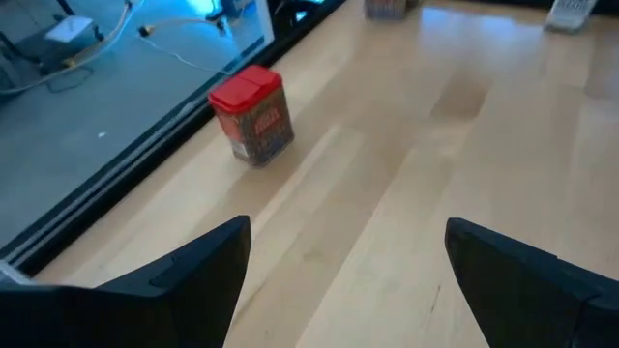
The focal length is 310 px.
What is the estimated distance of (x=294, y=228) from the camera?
288 millimetres

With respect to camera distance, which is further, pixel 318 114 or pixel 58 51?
pixel 58 51

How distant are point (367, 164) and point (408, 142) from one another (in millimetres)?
54

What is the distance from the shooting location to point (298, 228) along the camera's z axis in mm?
288

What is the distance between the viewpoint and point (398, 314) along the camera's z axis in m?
0.23

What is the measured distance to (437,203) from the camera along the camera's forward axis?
0.29 m

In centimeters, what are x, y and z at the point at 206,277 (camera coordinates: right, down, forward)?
(-2.5, 2.4, 7.3)

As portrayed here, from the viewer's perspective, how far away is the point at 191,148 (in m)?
0.37

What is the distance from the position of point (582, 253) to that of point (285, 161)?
0.891 feet

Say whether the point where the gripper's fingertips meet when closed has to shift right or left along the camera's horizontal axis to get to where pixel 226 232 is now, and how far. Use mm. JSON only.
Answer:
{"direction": "left", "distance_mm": 35}

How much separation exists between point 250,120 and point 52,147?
6.934 ft

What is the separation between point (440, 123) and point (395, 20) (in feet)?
0.83

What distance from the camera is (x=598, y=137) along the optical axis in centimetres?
31.3

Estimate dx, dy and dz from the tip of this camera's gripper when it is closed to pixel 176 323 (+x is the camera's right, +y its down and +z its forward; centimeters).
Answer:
(-3.7, 1.0, -4.8)

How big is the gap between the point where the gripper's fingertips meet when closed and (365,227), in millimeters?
177

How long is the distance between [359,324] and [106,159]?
1888 millimetres

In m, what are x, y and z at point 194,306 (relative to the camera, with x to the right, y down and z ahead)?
(-0.026, 0.028, 0.068)

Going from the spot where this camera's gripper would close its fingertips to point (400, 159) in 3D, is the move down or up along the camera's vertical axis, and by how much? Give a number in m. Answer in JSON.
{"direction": "up", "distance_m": 0.037}

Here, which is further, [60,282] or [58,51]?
[58,51]

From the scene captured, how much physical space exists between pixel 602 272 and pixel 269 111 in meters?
0.30

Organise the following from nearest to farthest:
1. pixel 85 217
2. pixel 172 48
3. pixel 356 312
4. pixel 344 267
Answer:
pixel 356 312, pixel 344 267, pixel 85 217, pixel 172 48

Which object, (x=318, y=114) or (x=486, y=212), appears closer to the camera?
(x=486, y=212)

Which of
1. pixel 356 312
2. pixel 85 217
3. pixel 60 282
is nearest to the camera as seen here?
pixel 356 312

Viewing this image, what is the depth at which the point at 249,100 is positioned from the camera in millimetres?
285

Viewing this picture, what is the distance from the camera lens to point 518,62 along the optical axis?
0.40 metres

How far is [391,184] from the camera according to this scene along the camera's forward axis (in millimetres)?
306

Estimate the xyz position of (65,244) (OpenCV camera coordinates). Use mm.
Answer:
(-241, 65, 302)
